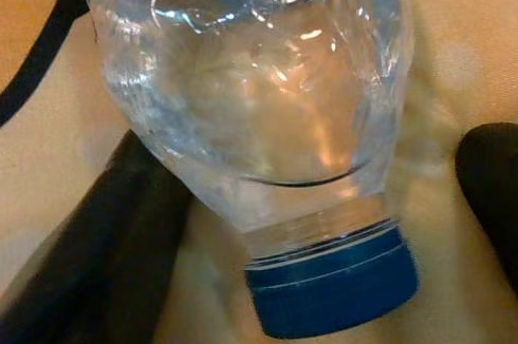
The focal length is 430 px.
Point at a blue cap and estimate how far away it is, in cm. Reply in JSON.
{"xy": [321, 293], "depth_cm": 6.9}
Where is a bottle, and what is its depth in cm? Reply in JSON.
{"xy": [251, 17], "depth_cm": 7.9}
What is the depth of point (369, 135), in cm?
8.3
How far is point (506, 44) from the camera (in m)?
0.103
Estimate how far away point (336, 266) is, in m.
0.070
